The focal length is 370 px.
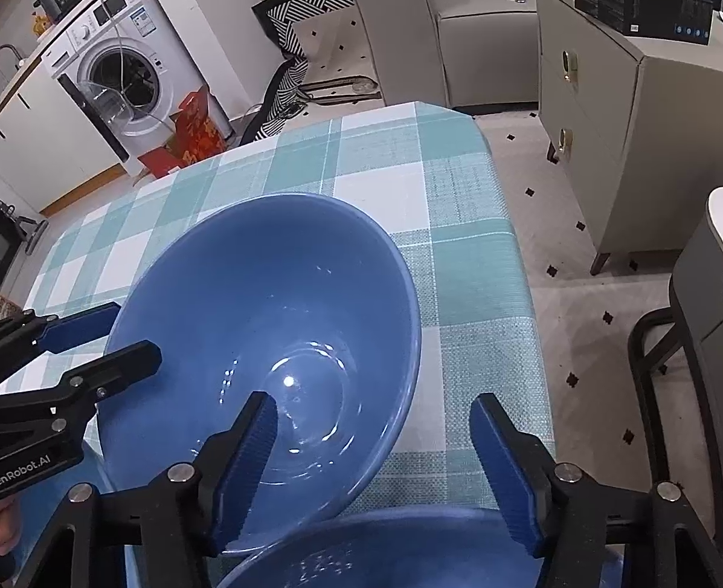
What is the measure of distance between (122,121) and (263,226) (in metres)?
1.371

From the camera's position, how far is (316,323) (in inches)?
7.97

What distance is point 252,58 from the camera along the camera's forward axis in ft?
4.067

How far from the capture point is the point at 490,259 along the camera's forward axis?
0.228 meters

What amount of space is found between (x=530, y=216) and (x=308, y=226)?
73.1 cm

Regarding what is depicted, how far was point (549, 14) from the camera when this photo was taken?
468mm

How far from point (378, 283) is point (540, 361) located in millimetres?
106

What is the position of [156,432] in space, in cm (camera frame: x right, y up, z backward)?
(-10.8, -7.1, -16.3)

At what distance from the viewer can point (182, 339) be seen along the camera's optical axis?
0.199m

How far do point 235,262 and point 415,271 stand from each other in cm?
11.3

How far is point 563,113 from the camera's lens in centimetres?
57.8

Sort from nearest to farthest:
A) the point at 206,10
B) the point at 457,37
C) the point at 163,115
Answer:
the point at 457,37
the point at 206,10
the point at 163,115

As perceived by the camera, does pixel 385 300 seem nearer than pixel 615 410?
Yes

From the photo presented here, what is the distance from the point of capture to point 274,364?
20.8 cm

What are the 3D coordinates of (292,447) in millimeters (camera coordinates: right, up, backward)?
(-37, -80, -181)

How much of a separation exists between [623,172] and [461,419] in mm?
439

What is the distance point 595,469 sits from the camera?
0.481 meters

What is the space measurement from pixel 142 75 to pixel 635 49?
4.932 ft

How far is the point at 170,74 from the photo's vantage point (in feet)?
3.511

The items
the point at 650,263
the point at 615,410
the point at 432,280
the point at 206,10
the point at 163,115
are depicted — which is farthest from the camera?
the point at 163,115

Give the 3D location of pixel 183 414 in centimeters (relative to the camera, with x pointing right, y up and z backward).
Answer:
(-10.0, -6.6, -18.2)

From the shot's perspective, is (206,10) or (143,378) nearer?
(143,378)

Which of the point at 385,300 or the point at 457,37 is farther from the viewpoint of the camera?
the point at 457,37
